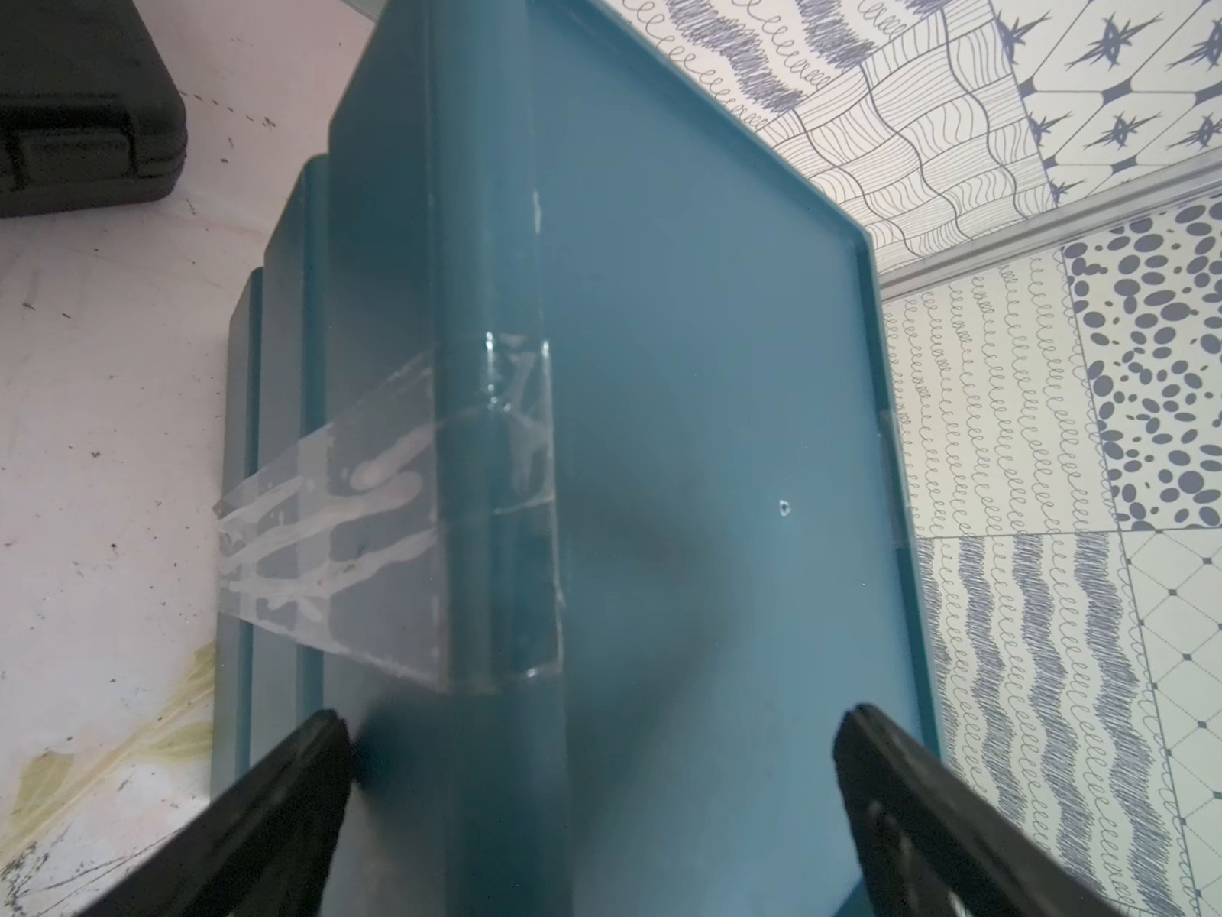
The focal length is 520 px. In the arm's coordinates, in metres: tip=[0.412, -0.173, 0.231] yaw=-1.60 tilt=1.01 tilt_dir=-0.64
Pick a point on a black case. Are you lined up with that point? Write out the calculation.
Black case: at (14, 102)
Spot straight below the gripper: (596, 737)
Gap right in the image ≈ -0.123 m
Gap up in the image ≈ 0.166 m
Image right, in the arm's axes = (cos(yaw), sin(yaw)) = (cos(-1.60), sin(-1.60)) = (-0.029, -1.000)
Image up, in the arm's axes = (-sin(yaw), cos(yaw)) = (1.000, -0.029)
Move = gap right × image right + gap up × image up = -0.123 × (-0.029, -1.000) + 0.166 × (1.000, -0.029) = (0.170, 0.118) m
New position = tip + move = (0.412, -0.173) + (0.170, 0.118) = (0.582, -0.055) m
Distance to move = √(0.170² + 0.118²) = 0.207 m
Lined up (within 0.02 m)? 0.207 ≥ 0.02, so no
